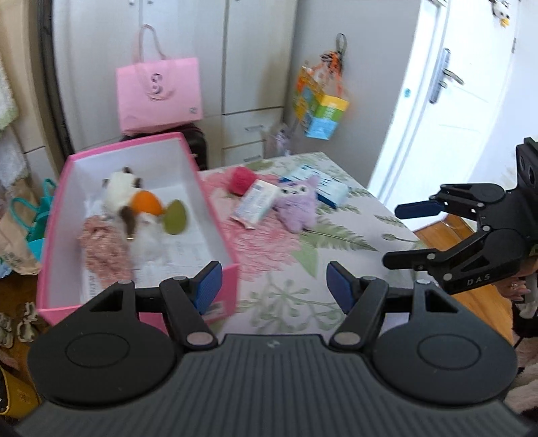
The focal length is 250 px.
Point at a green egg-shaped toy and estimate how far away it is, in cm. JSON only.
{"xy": [175, 217], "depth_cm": 35.4}
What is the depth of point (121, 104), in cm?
71.4
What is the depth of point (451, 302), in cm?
6.6
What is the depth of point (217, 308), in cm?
24.5
